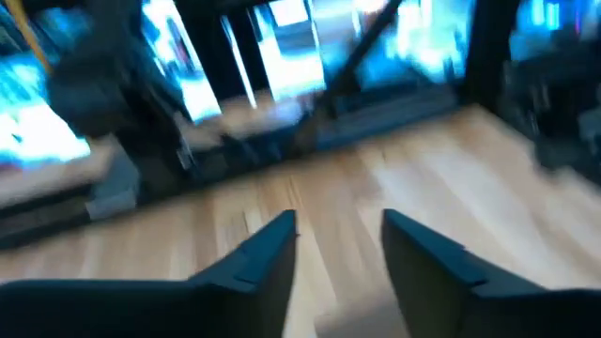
Depth-wise, of point [131, 238] and point [324, 244], the nearer is point [324, 244].
Point [352, 290] sits 22.2 centimetres from the camera.
The camera is separated from point [240, 310] by 5.0 centimetres.
The Euclidean distance from point [324, 244] to point [181, 253] measures 13.0 centimetres.
The estimated depth of point [181, 253] from the camera is 27.3 centimetres.
In camera coordinates, point [312, 115] has a depth of 30.6 centimetres.
